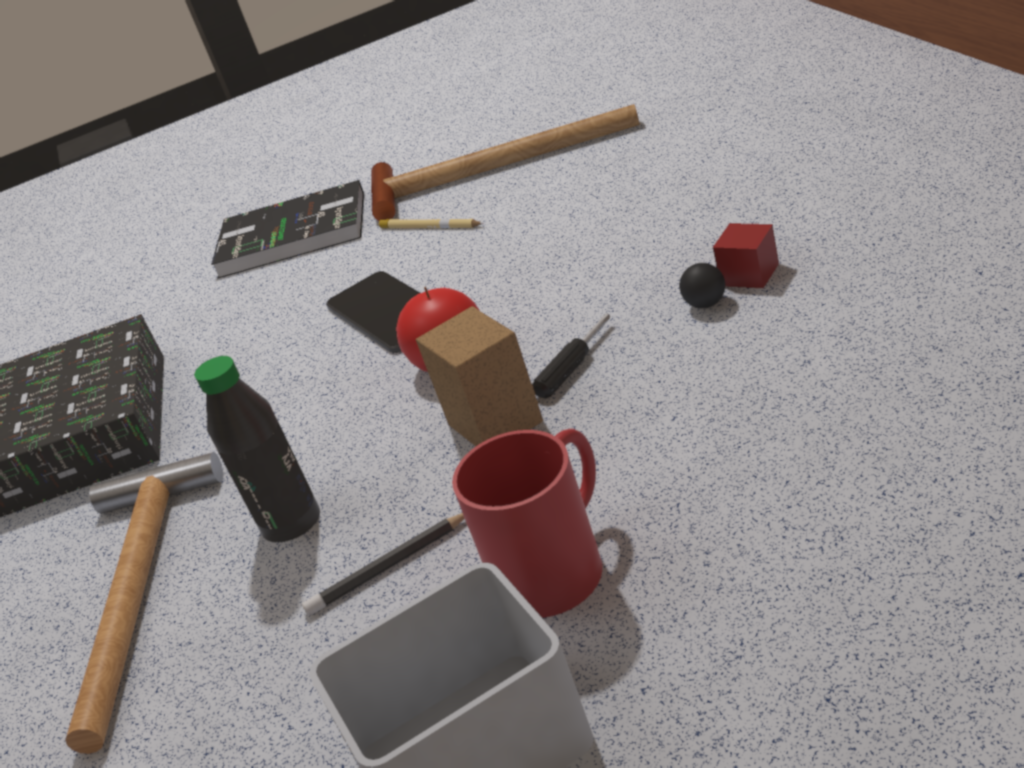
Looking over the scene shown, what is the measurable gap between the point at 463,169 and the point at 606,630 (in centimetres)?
73.8

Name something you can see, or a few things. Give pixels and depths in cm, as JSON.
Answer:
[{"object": "book", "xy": [289, 229], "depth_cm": 137.3}, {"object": "pen", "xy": [429, 223], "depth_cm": 131.4}]

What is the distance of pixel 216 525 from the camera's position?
98.7 centimetres

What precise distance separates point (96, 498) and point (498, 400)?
0.36 metres

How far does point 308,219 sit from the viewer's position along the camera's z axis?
1.38 meters

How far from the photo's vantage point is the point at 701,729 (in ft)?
2.29

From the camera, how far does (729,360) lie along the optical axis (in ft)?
3.21

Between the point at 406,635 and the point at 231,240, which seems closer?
the point at 406,635

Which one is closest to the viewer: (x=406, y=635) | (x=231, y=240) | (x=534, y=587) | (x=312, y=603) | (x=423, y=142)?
(x=406, y=635)

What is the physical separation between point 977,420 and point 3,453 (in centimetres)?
80.5

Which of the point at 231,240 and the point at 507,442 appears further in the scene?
the point at 231,240

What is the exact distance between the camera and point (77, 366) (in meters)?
1.16

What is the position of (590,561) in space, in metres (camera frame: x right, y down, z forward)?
(0.052, 0.118, 0.803)

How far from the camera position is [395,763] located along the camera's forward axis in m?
0.64

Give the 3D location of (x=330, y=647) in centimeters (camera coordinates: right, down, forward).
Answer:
(-12.6, 18.3, 83.6)

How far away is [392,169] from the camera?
1.45m

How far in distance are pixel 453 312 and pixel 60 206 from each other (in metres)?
0.90

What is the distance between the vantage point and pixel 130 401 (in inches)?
42.38
